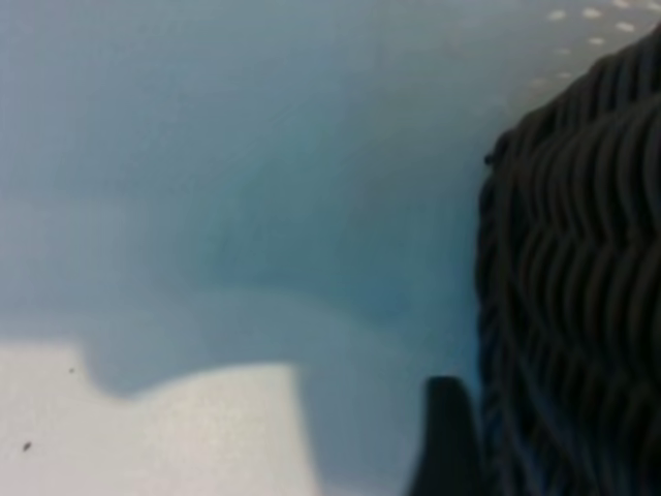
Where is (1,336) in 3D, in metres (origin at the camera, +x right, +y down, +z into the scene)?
(-0.083, 0.025, 0.133)

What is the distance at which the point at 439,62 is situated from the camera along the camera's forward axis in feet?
0.525

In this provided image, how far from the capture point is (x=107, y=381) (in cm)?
14.7

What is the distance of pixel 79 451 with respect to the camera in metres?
0.149

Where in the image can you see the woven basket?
(578, 259)

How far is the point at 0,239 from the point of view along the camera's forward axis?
0.128 meters

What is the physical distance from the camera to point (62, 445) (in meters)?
0.147

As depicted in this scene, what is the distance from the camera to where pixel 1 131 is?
122 millimetres

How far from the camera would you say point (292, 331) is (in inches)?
6.49

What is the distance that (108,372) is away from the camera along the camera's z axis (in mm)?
146
